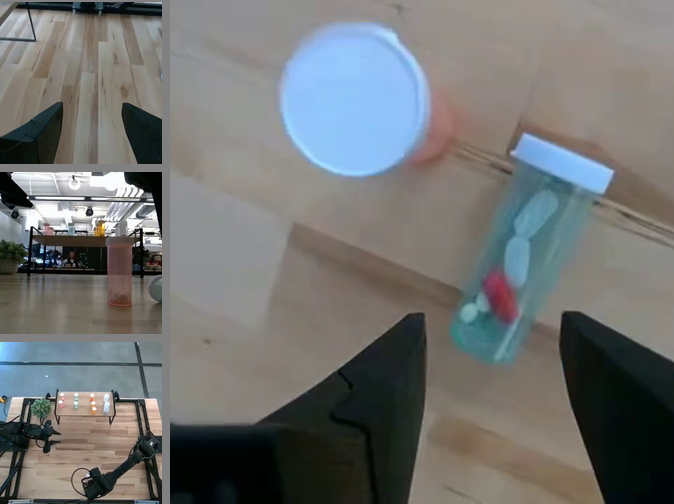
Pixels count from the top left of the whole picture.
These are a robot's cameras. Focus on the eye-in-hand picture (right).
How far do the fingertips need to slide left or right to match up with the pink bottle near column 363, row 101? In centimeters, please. My estimate is 2.7 cm to the left.
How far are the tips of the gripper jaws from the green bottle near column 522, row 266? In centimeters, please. About 3.9 cm straight-line.
